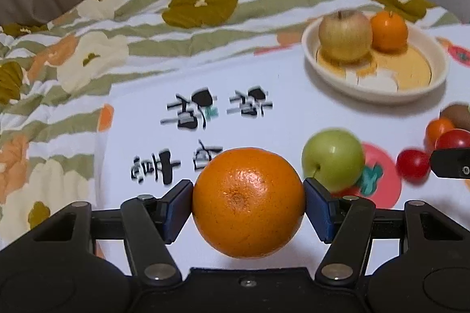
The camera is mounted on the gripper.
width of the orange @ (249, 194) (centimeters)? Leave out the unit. 5.2
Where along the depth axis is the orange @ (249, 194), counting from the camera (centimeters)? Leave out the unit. 12.7
